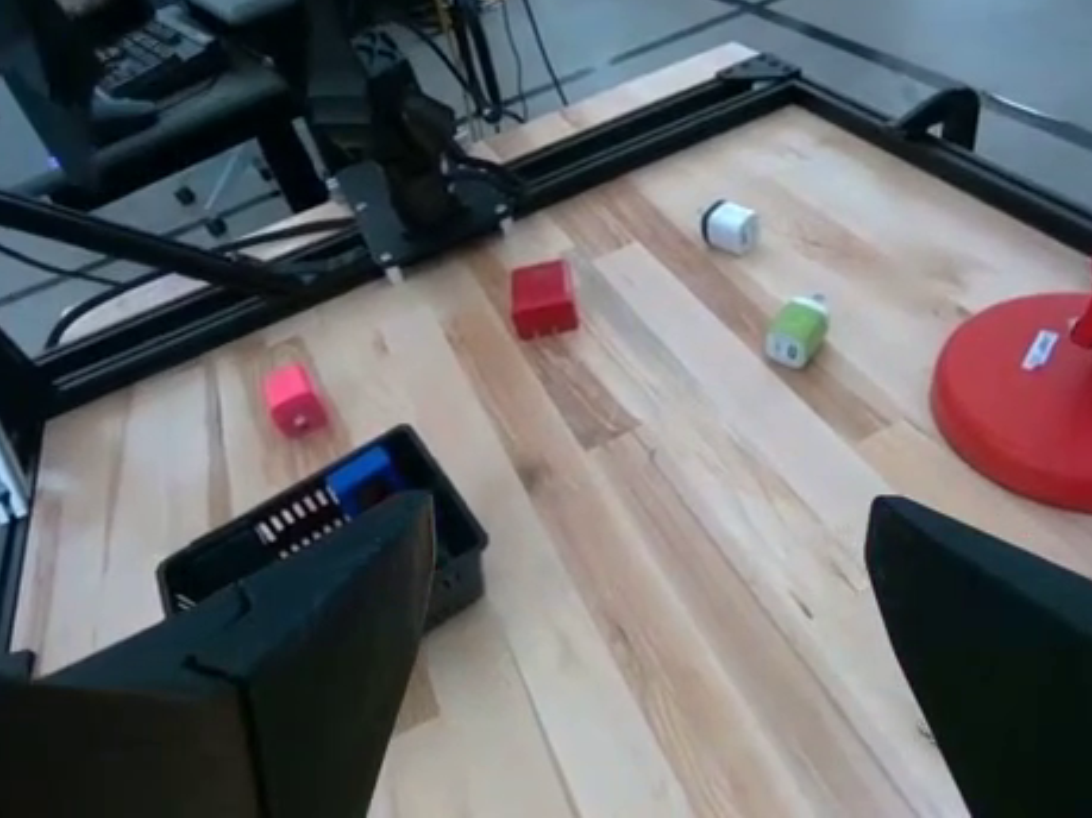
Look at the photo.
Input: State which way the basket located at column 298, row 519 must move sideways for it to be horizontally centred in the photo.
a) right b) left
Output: a
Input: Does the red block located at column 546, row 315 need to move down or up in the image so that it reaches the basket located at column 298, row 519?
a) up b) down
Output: b
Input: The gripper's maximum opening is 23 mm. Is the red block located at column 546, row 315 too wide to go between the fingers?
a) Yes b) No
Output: a
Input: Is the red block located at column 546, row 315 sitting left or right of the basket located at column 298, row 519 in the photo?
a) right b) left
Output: a
